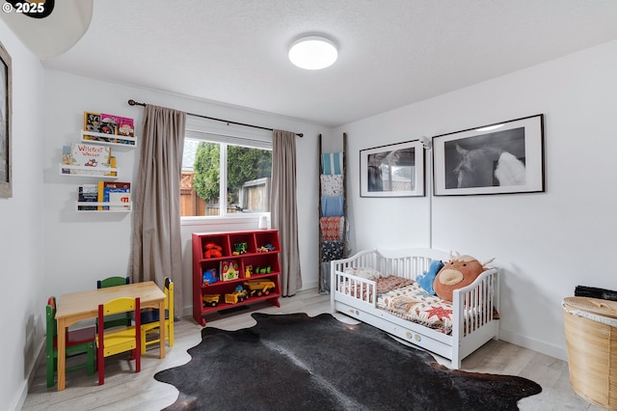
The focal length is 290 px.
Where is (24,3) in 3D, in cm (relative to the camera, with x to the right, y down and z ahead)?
(-46, -32, 47)

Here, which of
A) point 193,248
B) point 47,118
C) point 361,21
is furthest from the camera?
point 193,248

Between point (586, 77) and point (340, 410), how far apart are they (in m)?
3.11

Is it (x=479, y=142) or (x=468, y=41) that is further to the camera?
(x=479, y=142)

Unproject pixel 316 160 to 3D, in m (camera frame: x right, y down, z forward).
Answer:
(0.13, -0.69, 4.54)

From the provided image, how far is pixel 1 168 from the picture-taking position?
61.6 inches

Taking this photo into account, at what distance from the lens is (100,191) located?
2.78 metres

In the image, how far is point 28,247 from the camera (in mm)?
2178

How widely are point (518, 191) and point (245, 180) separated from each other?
3057 millimetres

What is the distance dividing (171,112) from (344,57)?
1.97 m

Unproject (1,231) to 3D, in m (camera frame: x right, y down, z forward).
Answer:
(-1.67, 0.14, 1.60)

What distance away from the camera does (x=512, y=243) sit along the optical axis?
2781mm

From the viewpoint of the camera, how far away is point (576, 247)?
2.41 meters

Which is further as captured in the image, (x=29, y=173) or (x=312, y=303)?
(x=312, y=303)

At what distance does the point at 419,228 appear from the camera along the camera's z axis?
3541 mm

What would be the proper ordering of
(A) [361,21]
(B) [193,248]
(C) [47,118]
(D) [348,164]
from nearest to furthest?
(A) [361,21], (C) [47,118], (B) [193,248], (D) [348,164]

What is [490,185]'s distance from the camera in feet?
9.52

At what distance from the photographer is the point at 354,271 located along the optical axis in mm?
3541

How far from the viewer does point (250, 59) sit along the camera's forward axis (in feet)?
8.16

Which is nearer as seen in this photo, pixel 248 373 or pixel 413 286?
pixel 248 373

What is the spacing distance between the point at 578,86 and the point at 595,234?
1.20m

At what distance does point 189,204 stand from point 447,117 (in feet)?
10.3

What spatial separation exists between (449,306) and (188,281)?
9.15ft
